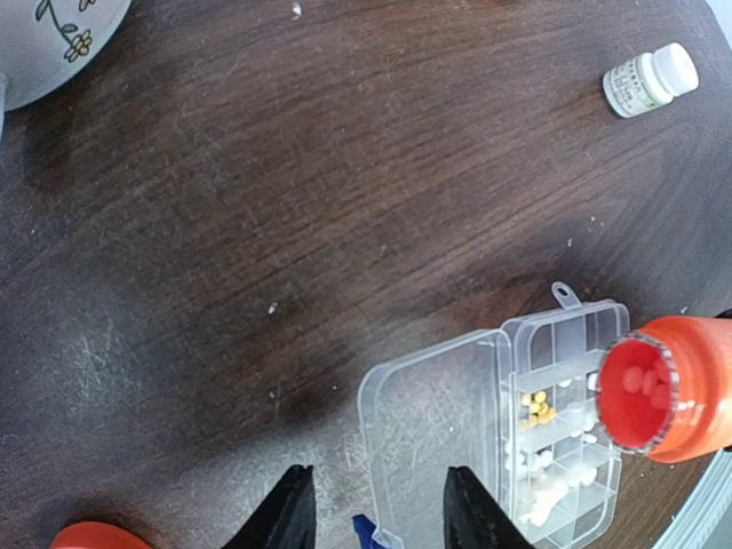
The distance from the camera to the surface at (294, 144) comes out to 4.8 inches.
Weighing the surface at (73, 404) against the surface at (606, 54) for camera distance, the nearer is the surface at (73, 404).
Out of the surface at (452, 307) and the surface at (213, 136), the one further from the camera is the surface at (452, 307).
